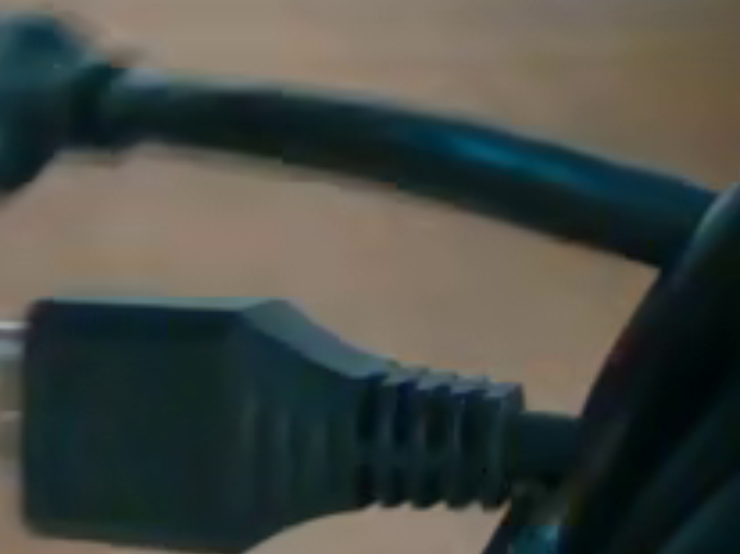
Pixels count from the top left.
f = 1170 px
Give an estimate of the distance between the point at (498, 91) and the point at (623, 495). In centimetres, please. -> 63.0 cm.
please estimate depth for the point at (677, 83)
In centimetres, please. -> 77.7 cm.
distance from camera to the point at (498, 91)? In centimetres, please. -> 70.1 cm.
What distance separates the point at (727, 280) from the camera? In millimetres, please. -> 83 mm.
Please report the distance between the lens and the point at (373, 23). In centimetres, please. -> 68.9 cm.
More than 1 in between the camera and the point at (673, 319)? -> Yes.
